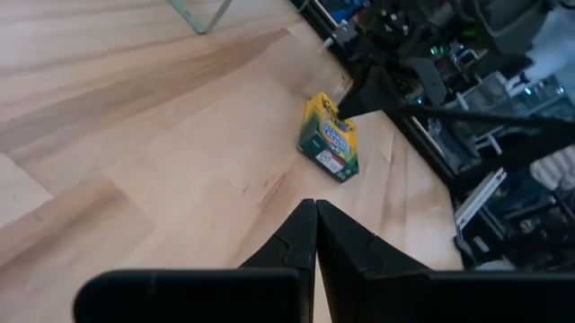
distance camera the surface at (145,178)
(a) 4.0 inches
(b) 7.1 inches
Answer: (b) 7.1 inches
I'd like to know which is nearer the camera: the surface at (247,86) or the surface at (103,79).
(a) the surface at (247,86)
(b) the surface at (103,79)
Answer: (b) the surface at (103,79)
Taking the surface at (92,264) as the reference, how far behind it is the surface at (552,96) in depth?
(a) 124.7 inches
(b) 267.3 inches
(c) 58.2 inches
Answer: (a) 124.7 inches
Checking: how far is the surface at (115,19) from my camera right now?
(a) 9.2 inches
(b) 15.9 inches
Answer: (a) 9.2 inches
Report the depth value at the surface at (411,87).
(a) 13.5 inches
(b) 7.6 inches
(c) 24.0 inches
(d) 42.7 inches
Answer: (a) 13.5 inches
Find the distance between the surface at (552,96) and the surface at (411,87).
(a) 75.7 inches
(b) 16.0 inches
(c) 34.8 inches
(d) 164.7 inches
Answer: (d) 164.7 inches
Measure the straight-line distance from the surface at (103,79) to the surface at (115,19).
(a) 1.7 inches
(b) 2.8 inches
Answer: (b) 2.8 inches
